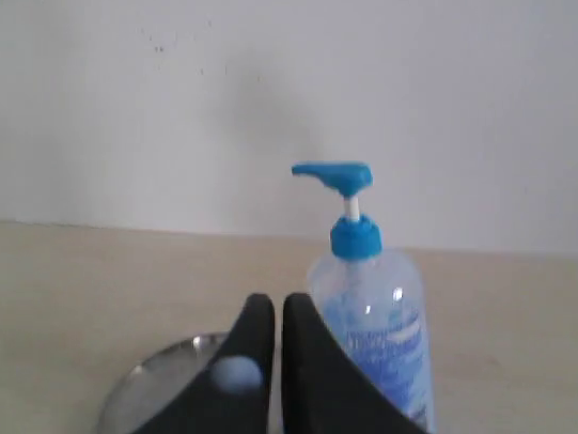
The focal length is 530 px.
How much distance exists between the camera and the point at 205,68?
637 millimetres

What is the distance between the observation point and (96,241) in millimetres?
820

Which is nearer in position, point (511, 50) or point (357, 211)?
point (357, 211)

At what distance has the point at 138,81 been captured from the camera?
0.68m

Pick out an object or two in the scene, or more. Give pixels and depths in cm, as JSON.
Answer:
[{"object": "steel plate", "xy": [152, 373], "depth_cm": 50.7}, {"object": "pale blue blob", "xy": [237, 375], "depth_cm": 8.2}, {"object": "blue bottle", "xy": [375, 309], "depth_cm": 31.6}]

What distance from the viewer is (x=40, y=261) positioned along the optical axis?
78.2 cm

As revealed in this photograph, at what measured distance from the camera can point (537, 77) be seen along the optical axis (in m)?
0.52

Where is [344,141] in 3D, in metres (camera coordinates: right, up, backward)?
(0.066, 0.090, -0.623)

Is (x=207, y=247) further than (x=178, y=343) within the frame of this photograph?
Yes

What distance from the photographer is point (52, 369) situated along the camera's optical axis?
1.783 ft

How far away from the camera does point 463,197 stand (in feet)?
2.00

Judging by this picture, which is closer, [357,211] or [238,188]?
[357,211]

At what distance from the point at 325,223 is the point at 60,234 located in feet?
1.49

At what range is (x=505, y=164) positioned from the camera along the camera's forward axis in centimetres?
57.6

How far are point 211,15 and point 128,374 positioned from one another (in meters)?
0.40

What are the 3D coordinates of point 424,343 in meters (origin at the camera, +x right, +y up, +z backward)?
(0.086, -0.080, -0.340)

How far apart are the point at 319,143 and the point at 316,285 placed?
1.088 feet

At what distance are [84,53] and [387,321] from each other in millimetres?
567
